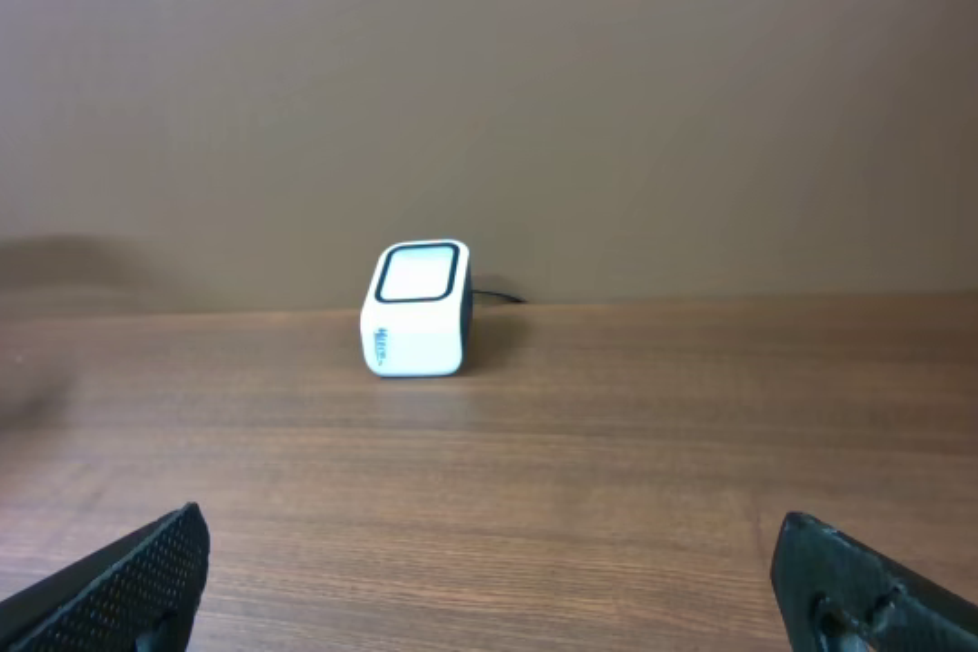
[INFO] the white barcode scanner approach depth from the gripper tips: 15.7 inches
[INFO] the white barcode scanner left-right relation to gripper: Left
